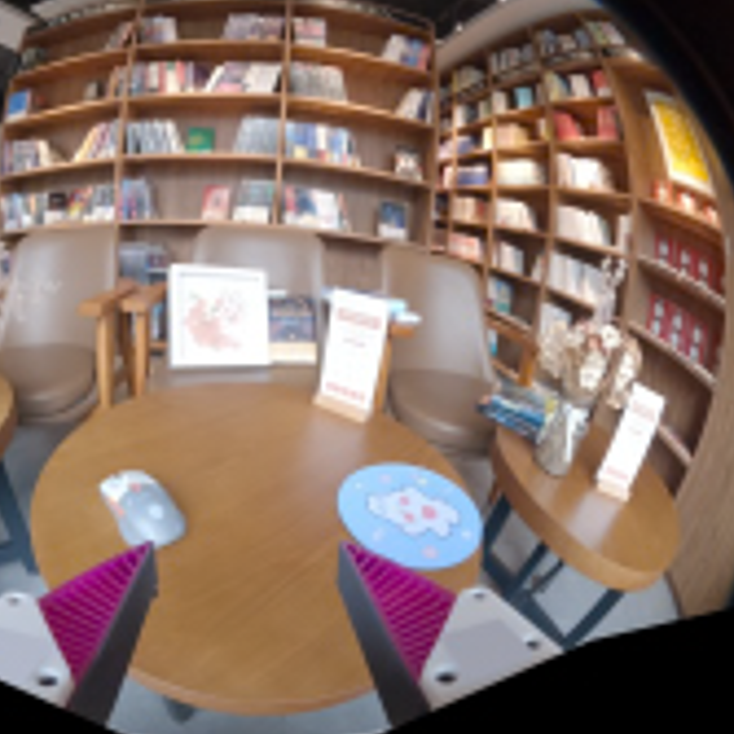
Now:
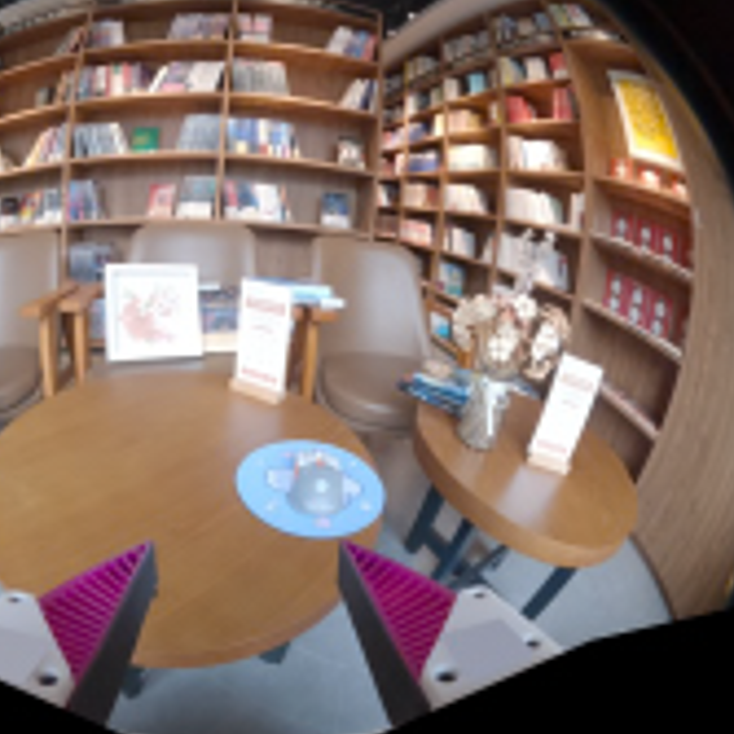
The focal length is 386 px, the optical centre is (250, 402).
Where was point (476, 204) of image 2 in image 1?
[526, 220]
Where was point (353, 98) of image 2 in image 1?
[410, 108]
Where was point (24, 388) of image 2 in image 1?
[78, 391]
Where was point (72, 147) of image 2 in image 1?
[125, 143]
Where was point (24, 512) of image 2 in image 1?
[99, 537]
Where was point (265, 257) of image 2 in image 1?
[321, 265]
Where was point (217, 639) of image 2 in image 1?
[337, 684]
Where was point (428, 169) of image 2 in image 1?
[478, 182]
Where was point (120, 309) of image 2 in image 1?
[186, 312]
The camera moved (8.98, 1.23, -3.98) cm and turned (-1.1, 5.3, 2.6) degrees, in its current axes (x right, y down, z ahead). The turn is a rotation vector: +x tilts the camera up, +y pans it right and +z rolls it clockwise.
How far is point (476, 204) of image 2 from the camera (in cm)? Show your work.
Match in image 1: (526, 220)
Lens distortion: too large to triangulate
Depth by eye ≈ 218.5 cm
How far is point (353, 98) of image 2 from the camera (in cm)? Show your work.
Match in image 1: (410, 108)
Lens distortion: too large to triangulate
Depth by eye ≈ 160.3 cm
